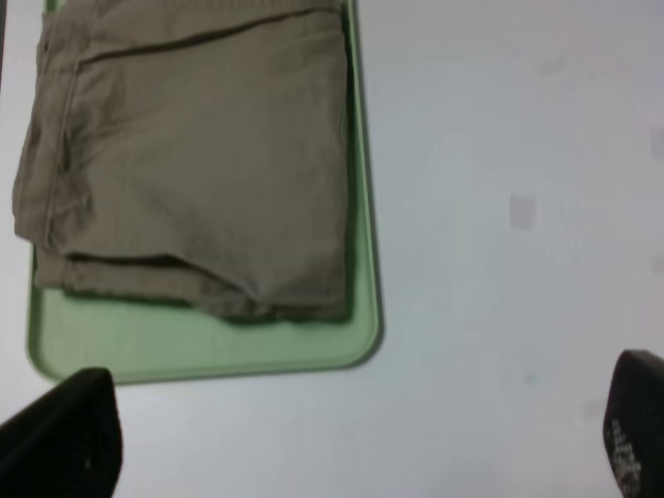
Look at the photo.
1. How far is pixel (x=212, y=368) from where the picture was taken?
From the viewpoint of this photo, pixel (x=212, y=368) is 48.2cm away.
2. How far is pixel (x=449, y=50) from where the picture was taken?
From the viewpoint of this photo, pixel (x=449, y=50) is 55.8cm away.
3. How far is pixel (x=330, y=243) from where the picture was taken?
From the viewpoint of this photo, pixel (x=330, y=243) is 46.9cm away.
